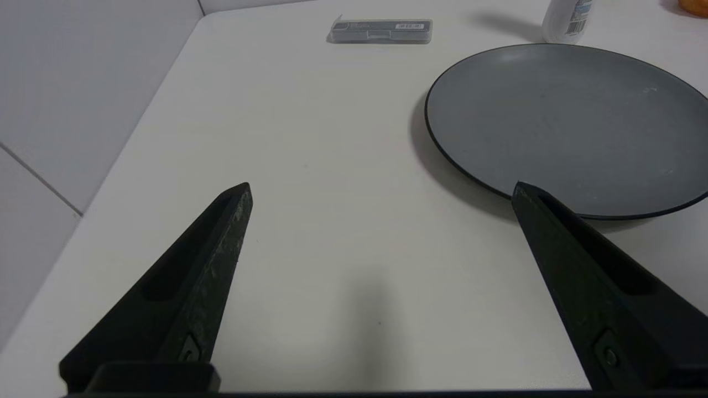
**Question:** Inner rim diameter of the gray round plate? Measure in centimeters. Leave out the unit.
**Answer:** 21

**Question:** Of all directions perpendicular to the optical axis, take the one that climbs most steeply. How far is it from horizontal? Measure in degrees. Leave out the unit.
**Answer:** 39

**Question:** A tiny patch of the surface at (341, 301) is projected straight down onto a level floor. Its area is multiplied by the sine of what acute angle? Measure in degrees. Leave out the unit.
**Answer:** 90

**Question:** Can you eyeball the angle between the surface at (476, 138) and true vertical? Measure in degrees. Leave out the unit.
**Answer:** 81

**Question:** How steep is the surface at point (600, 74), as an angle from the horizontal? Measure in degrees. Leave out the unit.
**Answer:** 25

